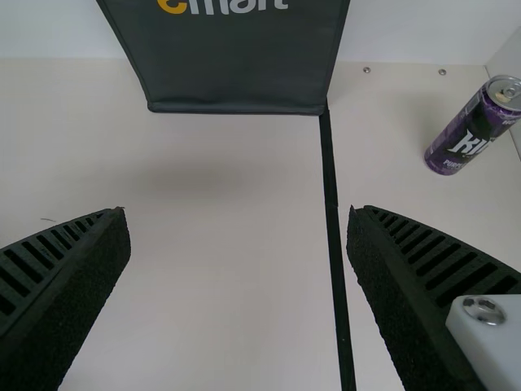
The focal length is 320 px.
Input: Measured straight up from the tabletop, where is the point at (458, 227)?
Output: 0.0 centimetres
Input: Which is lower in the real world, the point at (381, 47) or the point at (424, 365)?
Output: the point at (381, 47)
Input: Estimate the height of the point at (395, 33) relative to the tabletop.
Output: 6.1 centimetres
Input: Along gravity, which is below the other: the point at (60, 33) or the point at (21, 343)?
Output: the point at (60, 33)
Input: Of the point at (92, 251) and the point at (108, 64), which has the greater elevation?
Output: the point at (92, 251)
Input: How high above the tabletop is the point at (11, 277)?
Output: 35.2 centimetres
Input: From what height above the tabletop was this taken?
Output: 43.1 centimetres
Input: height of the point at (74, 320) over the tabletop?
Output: 34.4 centimetres
